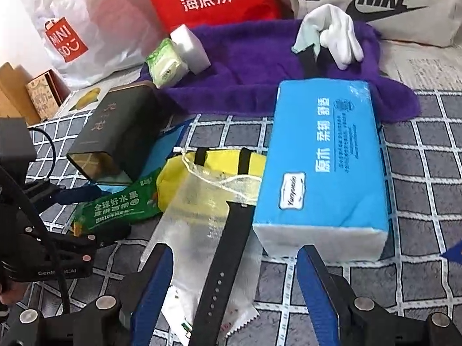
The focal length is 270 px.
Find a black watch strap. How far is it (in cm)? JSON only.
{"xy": [222, 277], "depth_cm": 19.0}
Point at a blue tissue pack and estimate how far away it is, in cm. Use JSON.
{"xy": [322, 167], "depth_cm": 17.7}
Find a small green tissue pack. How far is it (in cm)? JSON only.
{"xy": [165, 65], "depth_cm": 33.9}
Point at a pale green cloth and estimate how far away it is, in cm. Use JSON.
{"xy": [307, 34], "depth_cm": 32.6}
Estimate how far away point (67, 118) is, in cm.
41.7
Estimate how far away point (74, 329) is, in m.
0.061
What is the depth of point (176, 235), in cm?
20.6
